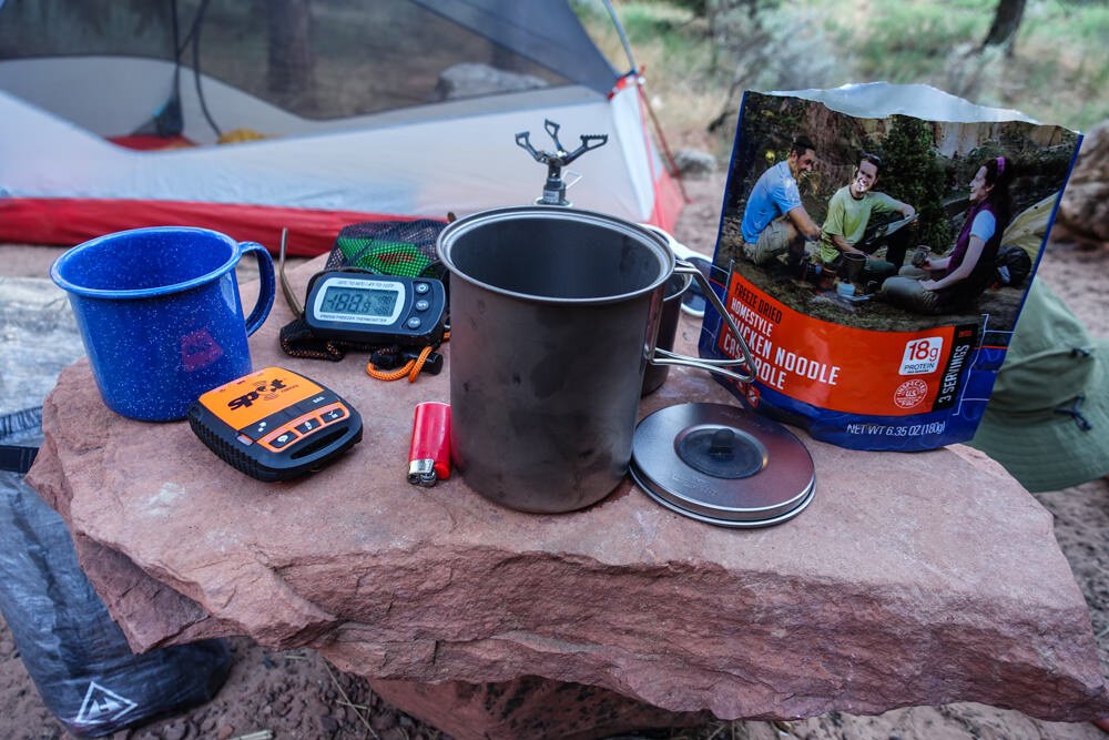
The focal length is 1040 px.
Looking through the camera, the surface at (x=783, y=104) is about 518 millimetres away.
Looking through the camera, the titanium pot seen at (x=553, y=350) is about 441 millimetres away.
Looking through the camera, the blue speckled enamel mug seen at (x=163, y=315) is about 499 millimetres away.
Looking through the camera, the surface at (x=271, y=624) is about 466 millimetres away.
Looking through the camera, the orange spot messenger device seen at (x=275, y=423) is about 505 millimetres away.
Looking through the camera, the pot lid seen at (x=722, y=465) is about 528 millimetres away.
